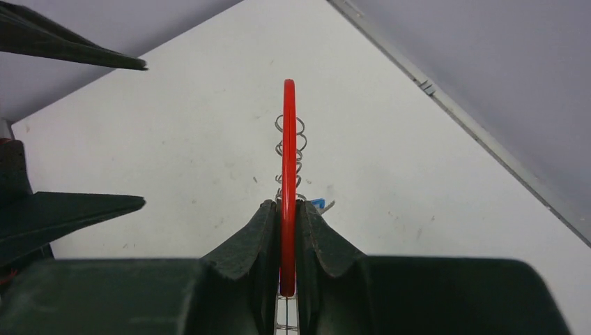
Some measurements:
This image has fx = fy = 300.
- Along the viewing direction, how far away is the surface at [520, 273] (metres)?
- I'd say 0.033 m.
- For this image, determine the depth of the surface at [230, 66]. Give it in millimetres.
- I'd estimate 624 mm.
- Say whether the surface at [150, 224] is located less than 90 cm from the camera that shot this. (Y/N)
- Y.
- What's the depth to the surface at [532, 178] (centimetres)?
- It's 49.7 cm away.
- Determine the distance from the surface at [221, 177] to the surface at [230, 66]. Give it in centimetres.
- Looks like 24.4 cm.
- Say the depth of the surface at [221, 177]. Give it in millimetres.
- I'd estimate 531 mm.
